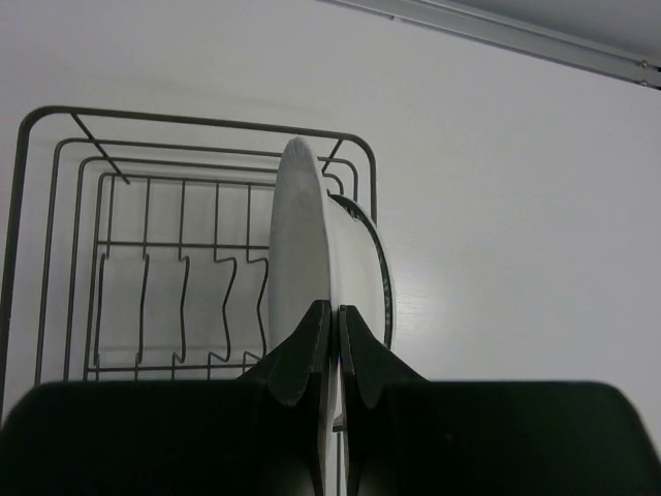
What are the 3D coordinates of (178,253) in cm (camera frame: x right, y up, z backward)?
(-15.2, -0.1, -38.5)

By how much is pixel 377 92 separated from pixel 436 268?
205 mm

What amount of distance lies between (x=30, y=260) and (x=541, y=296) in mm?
528

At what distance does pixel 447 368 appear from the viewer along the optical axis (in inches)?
17.21

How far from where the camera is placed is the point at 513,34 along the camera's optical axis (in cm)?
50.4

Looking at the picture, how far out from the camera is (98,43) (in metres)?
0.388

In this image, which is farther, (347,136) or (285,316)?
(347,136)

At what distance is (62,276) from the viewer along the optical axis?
363mm

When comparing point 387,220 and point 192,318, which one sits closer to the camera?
point 192,318

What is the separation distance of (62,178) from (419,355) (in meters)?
0.389

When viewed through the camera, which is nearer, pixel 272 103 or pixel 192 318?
pixel 192 318

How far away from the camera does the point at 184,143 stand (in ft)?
1.304

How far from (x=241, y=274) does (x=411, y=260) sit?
180mm

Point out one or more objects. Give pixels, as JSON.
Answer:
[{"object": "plain white plate", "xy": [300, 243]}]

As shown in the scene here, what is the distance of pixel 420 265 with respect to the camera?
0.442 metres

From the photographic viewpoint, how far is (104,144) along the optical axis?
1.247 ft

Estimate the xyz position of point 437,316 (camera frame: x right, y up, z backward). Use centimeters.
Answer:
(10.8, -6.9, -44.0)

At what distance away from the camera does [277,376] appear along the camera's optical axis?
0.265 ft
